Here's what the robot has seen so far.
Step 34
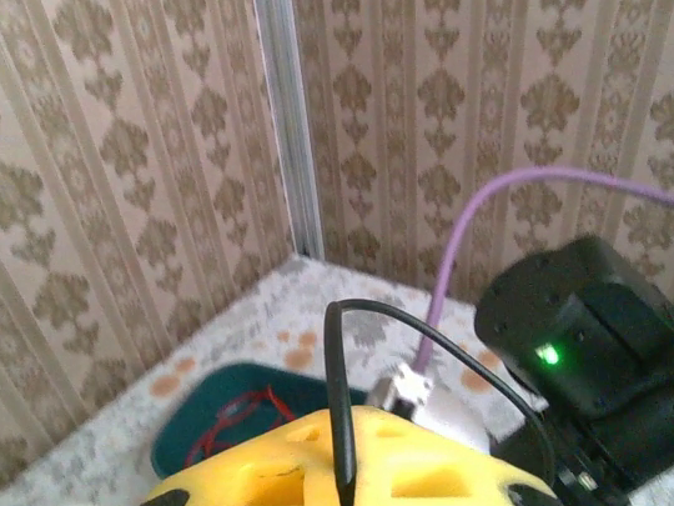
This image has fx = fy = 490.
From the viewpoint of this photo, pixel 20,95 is 48.2 cm away.
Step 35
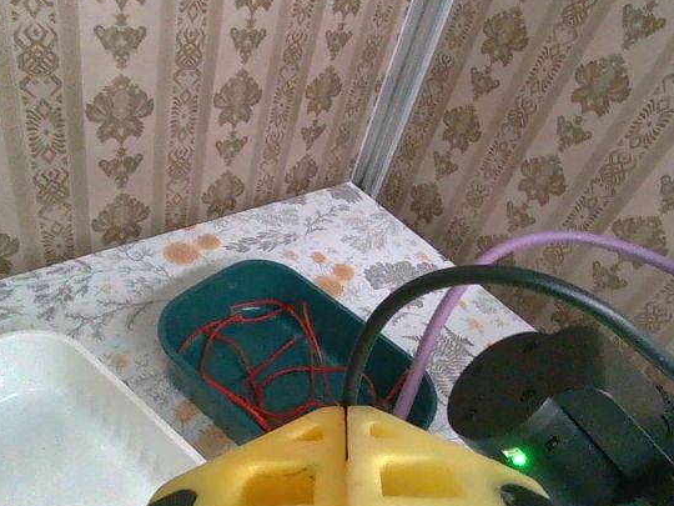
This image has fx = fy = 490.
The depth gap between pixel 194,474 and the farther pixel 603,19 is 48.2 cm.
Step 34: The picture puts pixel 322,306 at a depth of 76.3 cm.
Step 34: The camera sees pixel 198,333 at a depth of 73.5 cm.
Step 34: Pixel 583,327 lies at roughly 20.2 cm from the camera.
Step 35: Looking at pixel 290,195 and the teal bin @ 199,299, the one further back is pixel 290,195.
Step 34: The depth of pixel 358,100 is 72.9 cm.
